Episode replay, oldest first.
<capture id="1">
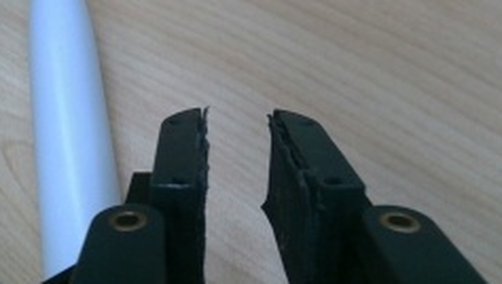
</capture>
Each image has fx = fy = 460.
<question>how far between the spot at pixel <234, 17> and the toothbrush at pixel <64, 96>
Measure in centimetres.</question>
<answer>7.8 cm</answer>
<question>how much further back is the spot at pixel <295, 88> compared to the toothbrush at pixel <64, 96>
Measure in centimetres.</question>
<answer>3.2 cm</answer>
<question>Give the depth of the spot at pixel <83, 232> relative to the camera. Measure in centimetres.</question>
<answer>13.7 cm</answer>
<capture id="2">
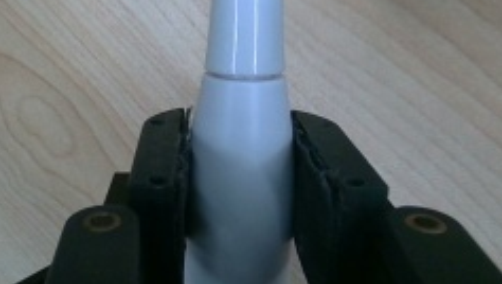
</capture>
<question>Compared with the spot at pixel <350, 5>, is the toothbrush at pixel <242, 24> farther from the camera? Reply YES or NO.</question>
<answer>NO</answer>
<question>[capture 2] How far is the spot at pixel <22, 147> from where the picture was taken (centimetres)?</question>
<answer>14.7 cm</answer>
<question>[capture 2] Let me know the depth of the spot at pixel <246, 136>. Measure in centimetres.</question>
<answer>8.6 cm</answer>
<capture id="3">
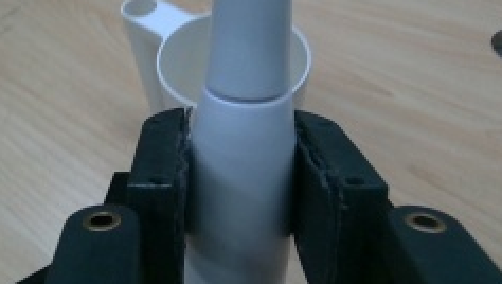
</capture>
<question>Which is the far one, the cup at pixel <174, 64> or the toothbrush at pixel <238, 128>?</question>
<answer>The cup</answer>
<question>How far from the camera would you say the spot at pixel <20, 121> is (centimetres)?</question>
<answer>32.7 cm</answer>
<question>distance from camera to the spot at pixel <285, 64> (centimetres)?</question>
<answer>8.3 cm</answer>
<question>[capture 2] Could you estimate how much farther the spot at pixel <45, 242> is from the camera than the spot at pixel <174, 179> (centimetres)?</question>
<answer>7.1 cm</answer>
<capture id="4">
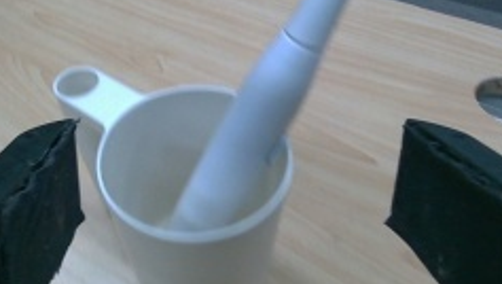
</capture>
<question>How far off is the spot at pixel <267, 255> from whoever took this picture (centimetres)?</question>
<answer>21.0 cm</answer>
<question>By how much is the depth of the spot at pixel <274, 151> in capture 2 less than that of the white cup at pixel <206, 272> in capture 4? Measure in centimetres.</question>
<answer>9.6 cm</answer>
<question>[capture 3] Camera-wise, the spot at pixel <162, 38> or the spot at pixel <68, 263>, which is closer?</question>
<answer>The spot at pixel <68, 263></answer>
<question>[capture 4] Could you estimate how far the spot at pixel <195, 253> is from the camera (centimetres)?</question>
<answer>17.2 cm</answer>
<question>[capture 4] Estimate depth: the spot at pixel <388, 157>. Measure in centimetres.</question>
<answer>30.6 cm</answer>
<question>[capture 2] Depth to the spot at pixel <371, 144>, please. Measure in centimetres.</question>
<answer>15.6 cm</answer>
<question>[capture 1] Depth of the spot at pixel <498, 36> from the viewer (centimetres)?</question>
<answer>19.7 cm</answer>
